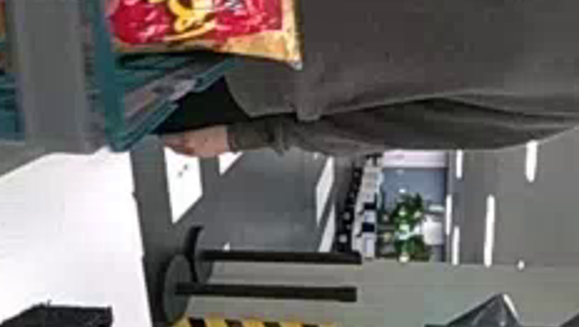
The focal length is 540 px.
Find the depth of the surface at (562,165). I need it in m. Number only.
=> 5.141
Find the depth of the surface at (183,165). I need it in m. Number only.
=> 2.795
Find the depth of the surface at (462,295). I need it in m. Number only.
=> 2.783
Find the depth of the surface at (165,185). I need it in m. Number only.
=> 2.575
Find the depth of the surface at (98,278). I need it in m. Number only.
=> 0.605
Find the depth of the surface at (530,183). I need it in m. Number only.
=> 6.252
